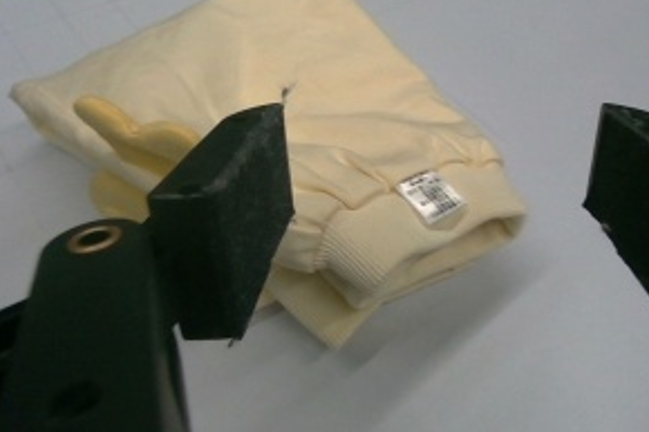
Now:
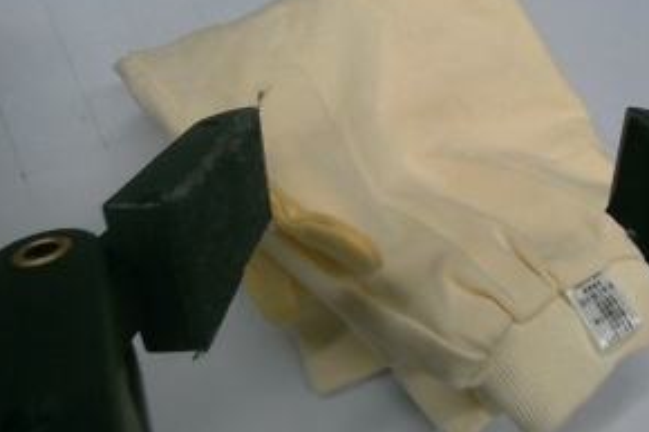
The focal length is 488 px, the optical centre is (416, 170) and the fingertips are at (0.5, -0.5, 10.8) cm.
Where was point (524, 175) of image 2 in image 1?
[366, 119]
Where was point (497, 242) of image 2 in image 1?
[337, 160]
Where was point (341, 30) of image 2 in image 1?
[203, 37]
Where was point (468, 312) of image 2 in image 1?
[305, 201]
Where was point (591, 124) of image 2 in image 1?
[430, 83]
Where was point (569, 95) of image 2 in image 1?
[409, 66]
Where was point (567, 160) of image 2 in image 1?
[410, 110]
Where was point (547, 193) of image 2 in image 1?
[386, 129]
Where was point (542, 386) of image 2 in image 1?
[371, 247]
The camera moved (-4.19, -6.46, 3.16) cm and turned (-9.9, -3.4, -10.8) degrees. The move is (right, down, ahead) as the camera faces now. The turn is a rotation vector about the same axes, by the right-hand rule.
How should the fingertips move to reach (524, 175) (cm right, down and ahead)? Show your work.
In image 1: (366, 119)
Lens distortion: small
Without the rotation = (366, 119) rotated by (9.9, 3.4, 10.8) degrees = (413, 26)
Disparity in y = 26 − 175 = -149 px
Pixels from centre = 26 − 170 = -144 px
Depth = (focal length × move down − pixels from centre × move ahead) / disparity = (488 × (-6.46) − (-144) × 3.16) / (-149) = (-3152.48 − (-455.04)) / (-149) = -2697.44 / (-149) = 18.1 cm
Right of the camera = (x − centre x) × depth / focal length = (524 − 416) × 18.1 / 488 = 4.0 cm
Down from the camera = (y − centre y) × depth / focal length = (175 − 170) × 18.1 / 488 = 0.2 cm
From the fingertips = (right, down, depth) − fingertips = (4.0, 0.2, 18.1) − (0.5, -0.5, 10.8) = (3.5, 0.7, 7.3) cm
Between the fingers? no
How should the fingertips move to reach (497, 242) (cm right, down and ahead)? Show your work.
In image 1: (337, 160)
Lens distortion: small
Without the rotation = (337, 160) rotated by (9.9, 3.4, 10.8) degrees = (376, 63)
Disparity in y = 63 − 242 = -179 px
Pixels from centre = 63 − 170 = -107 px
Depth = (focal length × move down − pixels from centre × move ahead) / disparity = (488 × (-6.46) − (-107) × 3.16) / (-179) = (-3152.48 − (-338.12)) / (-179) = -2814.36 / (-179) = 15.7 cm
Right of the camera = (x − centre x) × depth / focal length = (497 − 416) × 15.7 / 488 = 2.6 cm
Down from the camera = (y − centre y) × depth / focal length = (242 − 170) × 15.7 / 488 = 2.3 cm
From the fingertips = (right, down, depth) − fingertips = (2.6, 2.3, 15.7) − (0.5, -0.5, 10.8) = (2.1, 2.8, 4.9) cm
Between the fingers? no
